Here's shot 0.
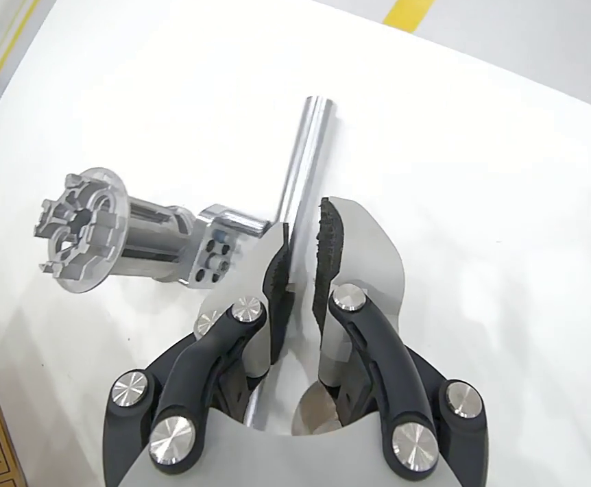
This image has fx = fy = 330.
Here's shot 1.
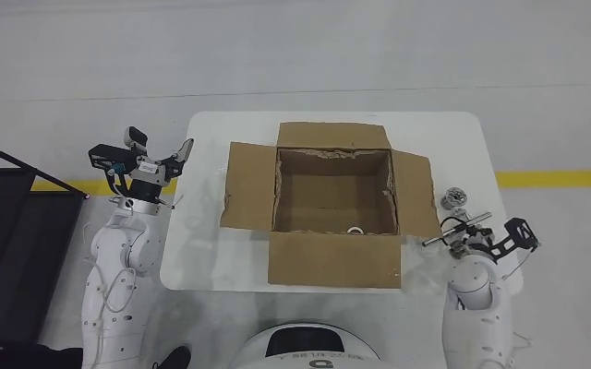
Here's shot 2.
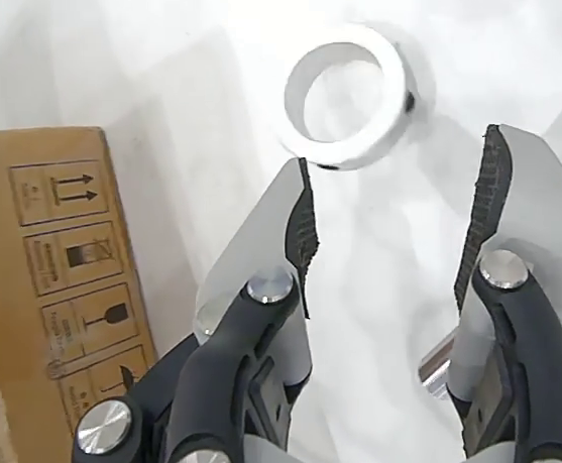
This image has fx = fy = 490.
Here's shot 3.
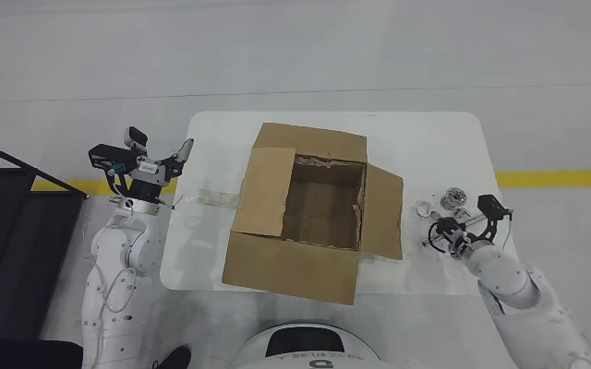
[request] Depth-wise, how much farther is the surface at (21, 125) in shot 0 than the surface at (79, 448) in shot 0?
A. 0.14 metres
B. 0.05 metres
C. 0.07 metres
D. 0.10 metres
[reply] D
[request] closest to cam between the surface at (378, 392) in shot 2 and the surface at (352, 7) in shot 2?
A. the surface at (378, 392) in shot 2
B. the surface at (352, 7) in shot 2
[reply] B
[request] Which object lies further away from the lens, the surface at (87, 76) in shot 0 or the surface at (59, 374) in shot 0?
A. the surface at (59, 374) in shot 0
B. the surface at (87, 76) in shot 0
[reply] B
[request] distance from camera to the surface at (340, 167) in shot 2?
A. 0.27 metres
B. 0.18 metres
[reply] B
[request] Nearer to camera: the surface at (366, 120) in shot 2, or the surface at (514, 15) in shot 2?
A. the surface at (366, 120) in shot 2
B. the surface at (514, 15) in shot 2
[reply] B
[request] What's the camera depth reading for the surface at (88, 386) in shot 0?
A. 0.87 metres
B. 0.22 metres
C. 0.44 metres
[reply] B
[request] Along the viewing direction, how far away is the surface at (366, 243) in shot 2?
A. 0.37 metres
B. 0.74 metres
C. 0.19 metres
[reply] C
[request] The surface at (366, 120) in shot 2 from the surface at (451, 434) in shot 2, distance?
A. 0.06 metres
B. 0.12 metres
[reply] B
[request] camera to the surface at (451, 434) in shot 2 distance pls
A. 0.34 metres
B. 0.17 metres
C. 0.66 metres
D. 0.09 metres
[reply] B
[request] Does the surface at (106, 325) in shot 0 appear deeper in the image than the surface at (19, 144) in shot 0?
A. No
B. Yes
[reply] A
